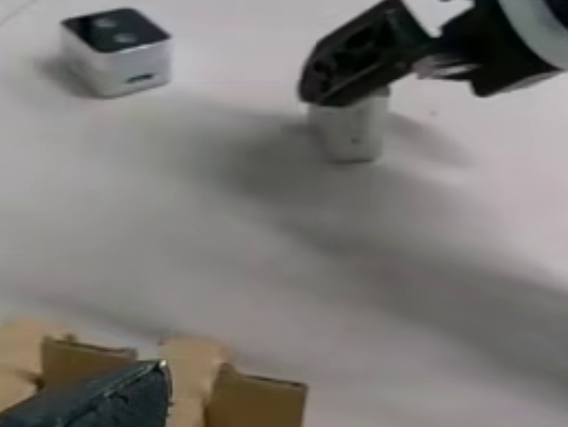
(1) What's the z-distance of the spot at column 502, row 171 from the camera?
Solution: 39.5 centimeters
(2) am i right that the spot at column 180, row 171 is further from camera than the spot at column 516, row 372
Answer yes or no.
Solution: yes
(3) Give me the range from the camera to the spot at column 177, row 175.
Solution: 36.9 centimeters
